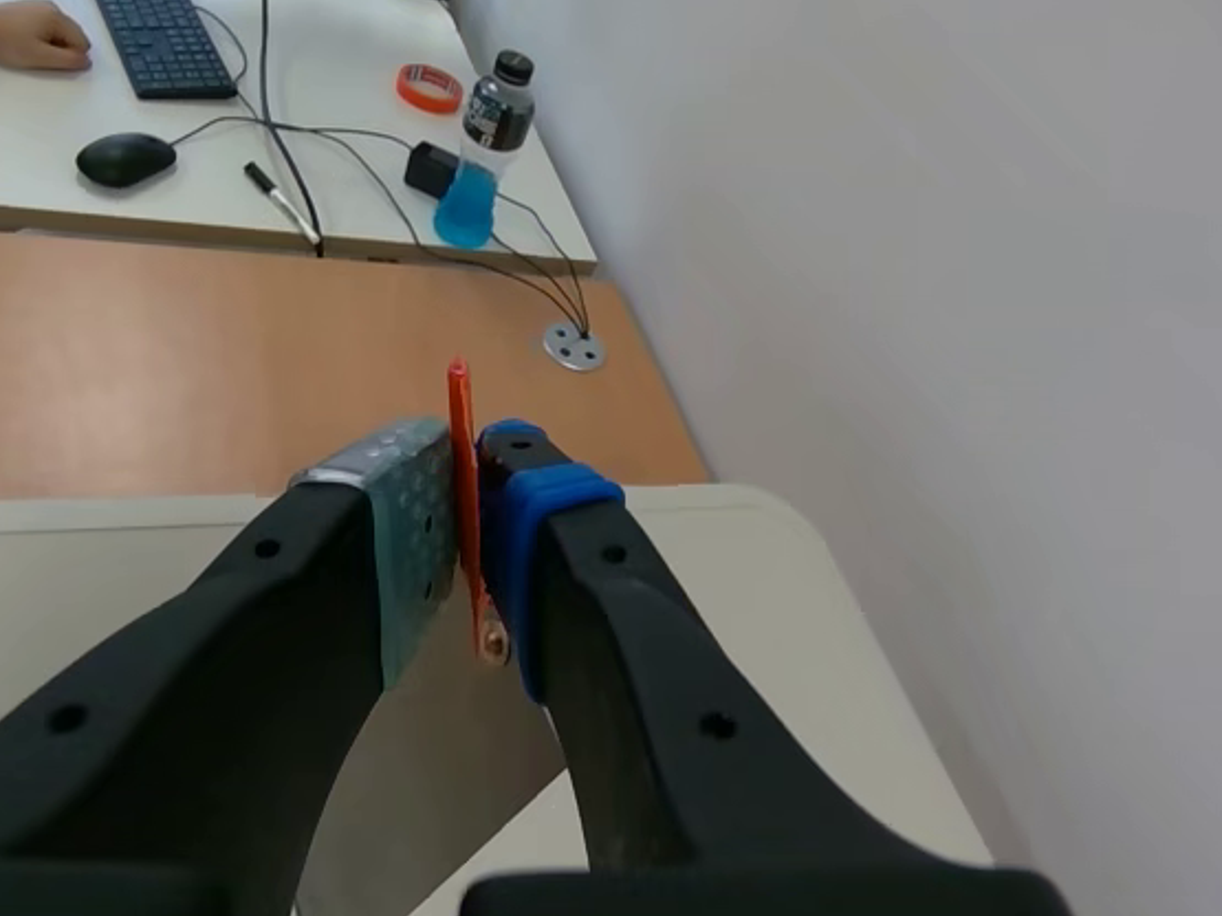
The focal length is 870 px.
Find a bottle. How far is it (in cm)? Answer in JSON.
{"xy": [500, 108], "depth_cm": 87.0}
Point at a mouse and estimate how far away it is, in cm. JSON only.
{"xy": [119, 161], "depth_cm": 86.4}
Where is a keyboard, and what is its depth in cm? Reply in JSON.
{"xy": [172, 62], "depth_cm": 101.3}
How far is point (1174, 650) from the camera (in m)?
0.510
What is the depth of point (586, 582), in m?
0.085
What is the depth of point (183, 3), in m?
1.101
